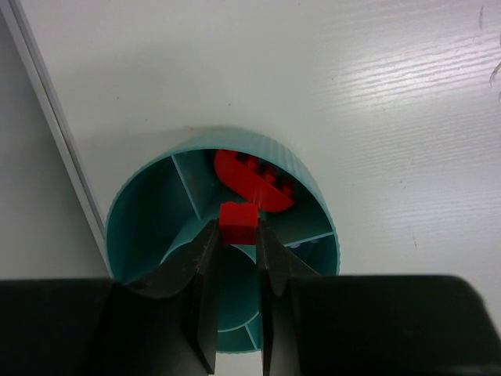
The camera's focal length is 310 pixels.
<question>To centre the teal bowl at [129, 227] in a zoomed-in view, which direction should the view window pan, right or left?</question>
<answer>Left.</answer>
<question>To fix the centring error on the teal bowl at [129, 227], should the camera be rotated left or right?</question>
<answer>Left.</answer>
